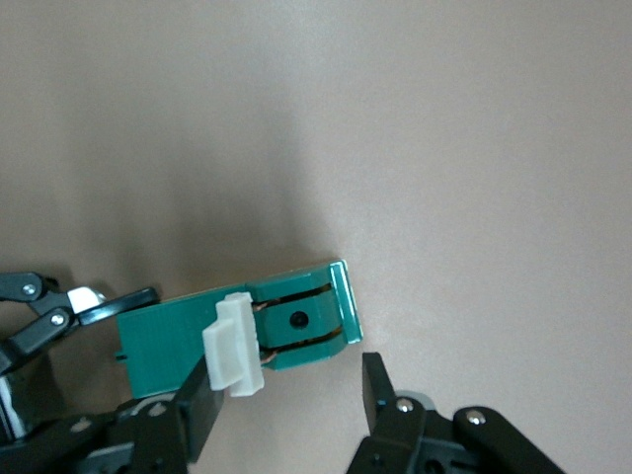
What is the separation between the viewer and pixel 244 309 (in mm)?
150

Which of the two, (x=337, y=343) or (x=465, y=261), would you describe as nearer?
(x=337, y=343)

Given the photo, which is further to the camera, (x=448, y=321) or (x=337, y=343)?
(x=448, y=321)

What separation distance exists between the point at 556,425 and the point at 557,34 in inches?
9.34

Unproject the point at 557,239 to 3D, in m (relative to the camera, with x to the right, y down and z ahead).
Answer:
(0.144, 0.001, 0.229)

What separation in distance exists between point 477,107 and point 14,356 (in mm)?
275

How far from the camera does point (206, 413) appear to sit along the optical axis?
5.25 inches

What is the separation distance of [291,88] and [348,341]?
0.485ft

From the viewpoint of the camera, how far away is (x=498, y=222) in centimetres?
22.8

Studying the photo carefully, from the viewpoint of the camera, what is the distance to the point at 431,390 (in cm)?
22.3

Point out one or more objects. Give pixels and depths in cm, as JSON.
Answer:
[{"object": "switch", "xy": [295, 322], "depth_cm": 18.1}]

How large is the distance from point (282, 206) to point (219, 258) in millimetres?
47

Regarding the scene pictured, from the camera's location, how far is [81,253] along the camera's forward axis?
217 millimetres

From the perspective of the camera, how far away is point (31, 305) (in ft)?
0.593

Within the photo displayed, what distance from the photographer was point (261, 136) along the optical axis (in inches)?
8.82

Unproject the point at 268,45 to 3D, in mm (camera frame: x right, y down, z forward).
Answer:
(-30, -114, 226)

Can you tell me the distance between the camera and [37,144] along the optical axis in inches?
8.60
